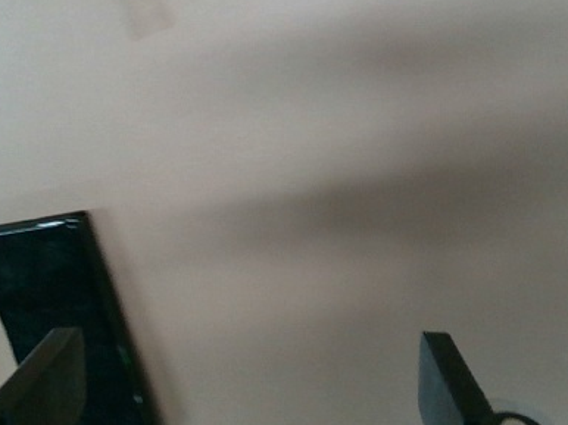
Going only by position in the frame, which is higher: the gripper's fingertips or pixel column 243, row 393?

the gripper's fingertips

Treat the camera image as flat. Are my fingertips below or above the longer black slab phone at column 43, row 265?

below

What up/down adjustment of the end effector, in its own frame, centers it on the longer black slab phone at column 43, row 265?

down by 0.024 m

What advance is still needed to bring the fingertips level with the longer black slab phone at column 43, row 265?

0.139 m

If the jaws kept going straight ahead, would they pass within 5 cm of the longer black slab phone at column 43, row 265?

no

